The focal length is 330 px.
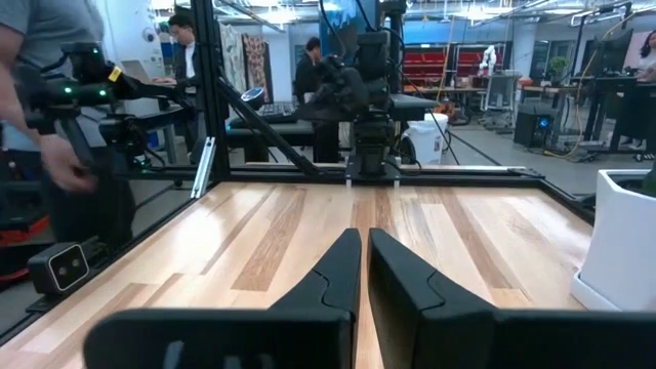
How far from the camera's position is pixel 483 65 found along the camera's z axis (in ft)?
16.05

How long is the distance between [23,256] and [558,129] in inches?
211.45

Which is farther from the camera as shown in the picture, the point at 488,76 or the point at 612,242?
the point at 488,76

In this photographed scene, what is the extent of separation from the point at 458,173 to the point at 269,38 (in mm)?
5118

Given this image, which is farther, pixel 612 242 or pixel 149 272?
pixel 149 272

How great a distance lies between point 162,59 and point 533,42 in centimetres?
506.0

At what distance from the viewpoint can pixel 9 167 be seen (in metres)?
2.31

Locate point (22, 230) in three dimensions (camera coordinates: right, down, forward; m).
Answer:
(-1.833, 0.251, 1.932)

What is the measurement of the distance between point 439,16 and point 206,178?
5106 millimetres

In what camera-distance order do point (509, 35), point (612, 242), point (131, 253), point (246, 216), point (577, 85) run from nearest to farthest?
point (612, 242), point (131, 253), point (246, 216), point (577, 85), point (509, 35)

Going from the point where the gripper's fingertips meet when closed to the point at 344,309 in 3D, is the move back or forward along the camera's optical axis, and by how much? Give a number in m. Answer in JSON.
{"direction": "back", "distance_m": 0.051}

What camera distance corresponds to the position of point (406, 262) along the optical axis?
7.9 cm

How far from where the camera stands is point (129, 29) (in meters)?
3.71

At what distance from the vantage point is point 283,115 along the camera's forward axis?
1.23 metres

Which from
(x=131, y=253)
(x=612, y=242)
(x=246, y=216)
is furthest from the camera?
(x=246, y=216)

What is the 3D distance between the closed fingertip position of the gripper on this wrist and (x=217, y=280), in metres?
0.37

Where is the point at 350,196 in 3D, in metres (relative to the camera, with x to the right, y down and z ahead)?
(0.034, 0.019, 0.700)

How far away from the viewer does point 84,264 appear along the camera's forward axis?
1.368ft

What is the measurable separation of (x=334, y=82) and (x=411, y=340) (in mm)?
587

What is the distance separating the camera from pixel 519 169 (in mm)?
794

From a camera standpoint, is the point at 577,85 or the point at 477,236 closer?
the point at 477,236

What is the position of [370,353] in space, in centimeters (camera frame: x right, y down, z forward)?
(3.4, 15.5, 30.9)

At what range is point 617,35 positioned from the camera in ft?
12.97

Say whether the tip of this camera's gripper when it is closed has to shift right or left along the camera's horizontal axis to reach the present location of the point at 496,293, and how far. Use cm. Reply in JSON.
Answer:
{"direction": "right", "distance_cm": 18.0}

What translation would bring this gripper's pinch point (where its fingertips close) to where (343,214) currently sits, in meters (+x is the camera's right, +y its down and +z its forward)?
(0.008, 0.032, 0.500)

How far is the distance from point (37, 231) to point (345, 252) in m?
2.69

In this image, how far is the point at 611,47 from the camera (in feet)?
13.17
